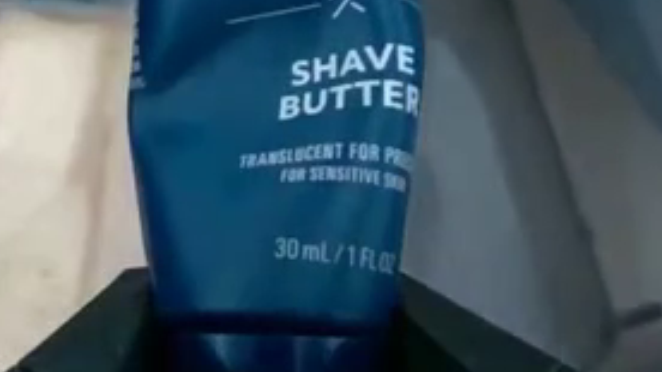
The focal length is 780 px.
the dark-blue shave-butter tube at pixel (279, 92) depth (from camera): 89 mm.
distance from camera to the point at (334, 176): 89 mm.
the point at (164, 42) depth value: 91 mm.
the dark-blue shave-butter tube at pixel (279, 92) → the point at (147, 174) length: 18 mm.
distance camera to the point at (219, 255): 88 mm.
the point at (363, 202) camera depth: 89 mm.
direct distance the point at (219, 255)–the point at (157, 54): 25 mm.
the point at (334, 176) to the point at (176, 102) straight line: 21 mm.
